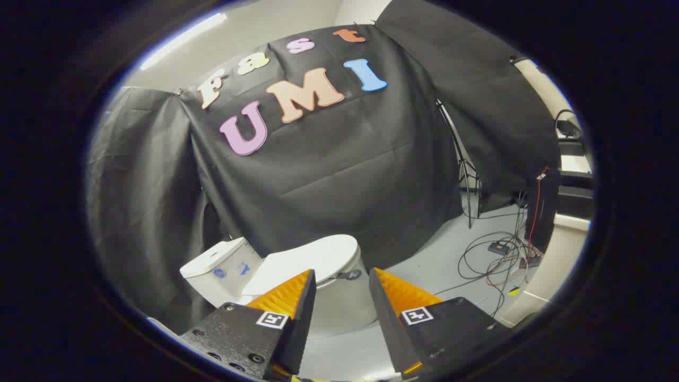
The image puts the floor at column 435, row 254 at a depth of 0.702m.
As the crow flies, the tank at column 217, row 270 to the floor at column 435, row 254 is 0.897m.
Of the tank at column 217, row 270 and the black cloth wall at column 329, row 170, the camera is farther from the black cloth wall.
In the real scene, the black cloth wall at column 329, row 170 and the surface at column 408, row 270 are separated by 0.656m, point to point.
